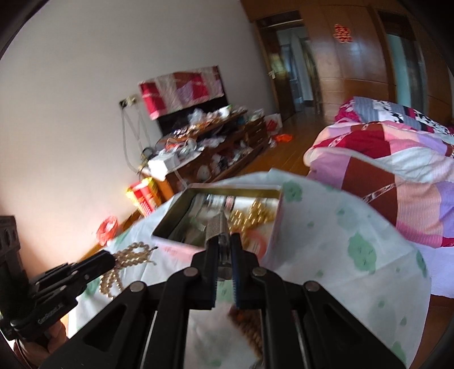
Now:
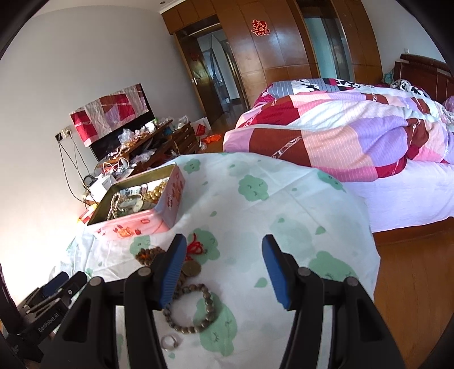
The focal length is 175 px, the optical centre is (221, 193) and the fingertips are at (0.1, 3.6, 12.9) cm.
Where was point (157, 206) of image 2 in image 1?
[260, 247]
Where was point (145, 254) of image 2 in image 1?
[240, 314]
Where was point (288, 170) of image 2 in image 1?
[395, 241]
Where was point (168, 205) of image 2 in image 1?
[272, 248]
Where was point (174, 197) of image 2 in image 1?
[277, 236]
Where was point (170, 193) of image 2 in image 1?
[276, 233]
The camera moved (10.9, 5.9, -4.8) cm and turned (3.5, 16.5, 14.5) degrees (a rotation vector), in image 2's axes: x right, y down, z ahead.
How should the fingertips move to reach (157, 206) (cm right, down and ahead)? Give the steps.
In image 1: (260, 247)
Lens distortion: too large to triangulate
Estimated depth ≈ 24.7 cm
Right of the camera ≈ -9.6 cm
Down from the camera ≈ 2.0 cm
From the fingertips = (right, down, depth) - fingertips = (-9.6, 2.0, 24.7) - (0.1, 3.6, 12.9) = (-9.7, -1.6, 11.8) cm
Would the fingertips close on that exact spot? no
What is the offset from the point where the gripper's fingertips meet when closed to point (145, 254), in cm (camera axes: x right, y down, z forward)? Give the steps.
In image 1: (240, 314)
Lens distortion: too large to triangulate
Estimated depth ≈ 20.1 cm
Right of the camera ≈ -9.9 cm
Down from the camera ≈ 7.9 cm
From the fingertips = (right, down, depth) - fingertips = (-9.9, 7.9, 20.1) - (0.1, 3.6, 12.9) = (-10.0, 4.3, 7.2) cm
Would the fingertips close on that exact spot? no
